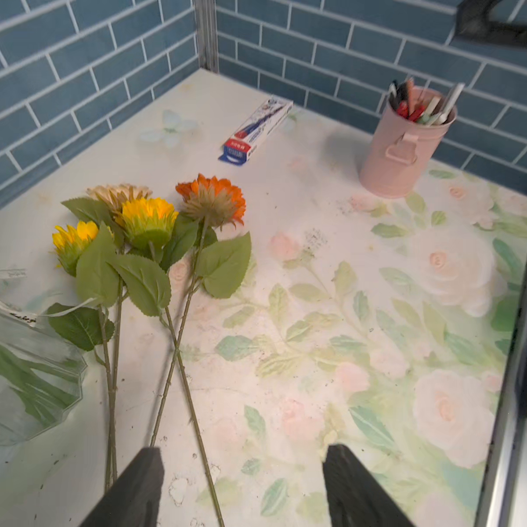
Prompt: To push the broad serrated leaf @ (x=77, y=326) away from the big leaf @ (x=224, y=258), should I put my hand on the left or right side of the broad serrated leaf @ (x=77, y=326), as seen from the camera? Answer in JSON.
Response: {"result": "right"}

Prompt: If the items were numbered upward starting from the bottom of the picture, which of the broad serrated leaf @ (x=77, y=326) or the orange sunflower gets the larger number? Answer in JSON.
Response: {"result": "the orange sunflower"}

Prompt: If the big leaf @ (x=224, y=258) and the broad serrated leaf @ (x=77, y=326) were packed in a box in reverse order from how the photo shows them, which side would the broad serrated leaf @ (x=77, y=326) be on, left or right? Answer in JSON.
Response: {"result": "right"}

